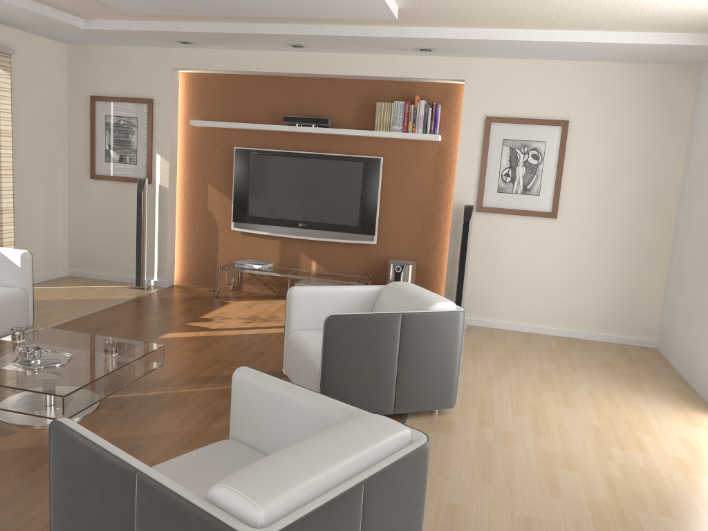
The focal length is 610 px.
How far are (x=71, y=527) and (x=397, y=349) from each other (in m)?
2.03

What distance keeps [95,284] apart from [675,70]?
19.7 ft

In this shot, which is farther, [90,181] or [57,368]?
[90,181]

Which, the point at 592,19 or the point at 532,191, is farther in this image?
the point at 532,191

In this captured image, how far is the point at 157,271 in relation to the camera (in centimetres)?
670

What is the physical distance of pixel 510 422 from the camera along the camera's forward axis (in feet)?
12.1

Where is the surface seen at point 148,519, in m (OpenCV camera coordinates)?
(-0.52, 0.64, 1.54)

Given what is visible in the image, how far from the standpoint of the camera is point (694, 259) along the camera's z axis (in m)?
4.85

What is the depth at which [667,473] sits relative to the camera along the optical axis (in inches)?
126

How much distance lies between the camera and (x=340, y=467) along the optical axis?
5.24ft

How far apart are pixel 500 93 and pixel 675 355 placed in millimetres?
2726

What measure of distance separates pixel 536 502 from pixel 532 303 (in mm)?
3241

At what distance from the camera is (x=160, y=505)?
1.51 meters

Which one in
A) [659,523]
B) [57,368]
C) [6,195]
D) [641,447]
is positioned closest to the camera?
[659,523]

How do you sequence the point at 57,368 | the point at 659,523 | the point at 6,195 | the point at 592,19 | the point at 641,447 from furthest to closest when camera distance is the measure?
1. the point at 6,195
2. the point at 592,19
3. the point at 641,447
4. the point at 57,368
5. the point at 659,523

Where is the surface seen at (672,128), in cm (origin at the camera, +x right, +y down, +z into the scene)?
(278, -119, 536)

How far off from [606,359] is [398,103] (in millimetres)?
3010

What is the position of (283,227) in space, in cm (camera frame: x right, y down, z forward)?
(-74, -41, 648)

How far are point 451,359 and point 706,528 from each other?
148 cm

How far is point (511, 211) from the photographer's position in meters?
5.74

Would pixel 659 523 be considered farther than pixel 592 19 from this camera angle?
No

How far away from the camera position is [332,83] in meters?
6.22

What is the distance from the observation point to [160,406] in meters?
3.57
